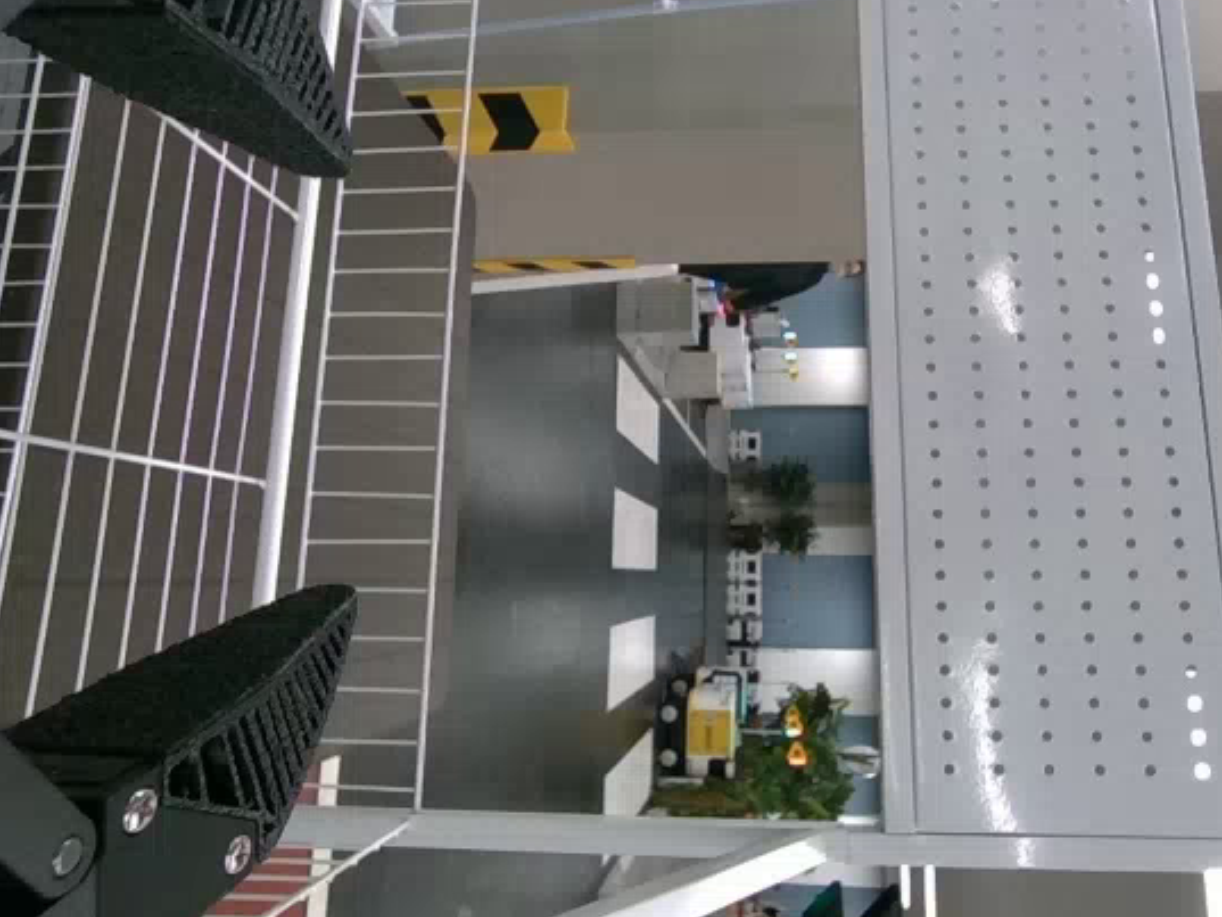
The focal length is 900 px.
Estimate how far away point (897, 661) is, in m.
0.465
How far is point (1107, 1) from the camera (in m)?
0.538
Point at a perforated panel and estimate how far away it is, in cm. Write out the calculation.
Position in the image: (1057, 358)
Endpoints: (873, 348), (1220, 325)
Size in pixels = sqrt((1220 - 873)^2 + (348 - 325)^2) = 348 px
Real size: about 19.2 cm
Distance from the camera = focal length * real size / size in pixels = 900 * 19.2 / 348 = 49.7 cm
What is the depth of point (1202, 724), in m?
0.449
